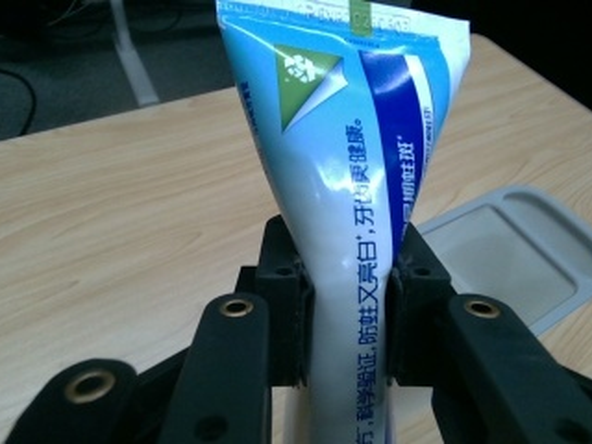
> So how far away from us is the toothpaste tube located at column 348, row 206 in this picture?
The depth of the toothpaste tube located at column 348, row 206 is 3.2 inches.
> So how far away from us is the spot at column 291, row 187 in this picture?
The depth of the spot at column 291, row 187 is 3.3 inches.
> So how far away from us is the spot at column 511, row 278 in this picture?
The depth of the spot at column 511, row 278 is 9.1 inches.
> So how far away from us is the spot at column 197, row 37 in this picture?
The depth of the spot at column 197, row 37 is 65.9 inches.
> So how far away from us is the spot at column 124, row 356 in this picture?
The depth of the spot at column 124, row 356 is 10.7 inches.
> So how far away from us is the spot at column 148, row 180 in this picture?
The depth of the spot at column 148, row 180 is 14.4 inches.
